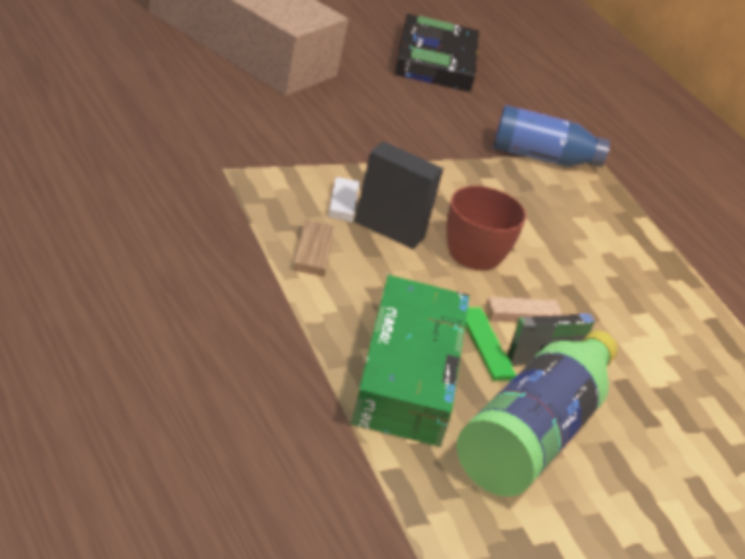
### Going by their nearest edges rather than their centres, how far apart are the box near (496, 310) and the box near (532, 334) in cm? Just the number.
3.8

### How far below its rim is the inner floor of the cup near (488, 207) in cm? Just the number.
4.8

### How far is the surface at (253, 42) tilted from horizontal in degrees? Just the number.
90

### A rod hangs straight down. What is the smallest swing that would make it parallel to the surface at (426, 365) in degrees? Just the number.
90

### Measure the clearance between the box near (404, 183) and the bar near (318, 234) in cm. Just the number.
3.1

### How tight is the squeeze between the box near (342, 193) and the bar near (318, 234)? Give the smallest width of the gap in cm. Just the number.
2.5

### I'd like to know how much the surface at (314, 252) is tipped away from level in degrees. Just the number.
0

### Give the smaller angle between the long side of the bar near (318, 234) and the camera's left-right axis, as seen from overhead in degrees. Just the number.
85

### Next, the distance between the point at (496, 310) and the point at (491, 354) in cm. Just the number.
5.5

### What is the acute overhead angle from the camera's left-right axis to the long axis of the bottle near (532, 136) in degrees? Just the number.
9

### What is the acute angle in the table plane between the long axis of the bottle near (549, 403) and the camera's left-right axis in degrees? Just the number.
56

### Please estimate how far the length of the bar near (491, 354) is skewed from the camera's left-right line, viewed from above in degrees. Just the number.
74

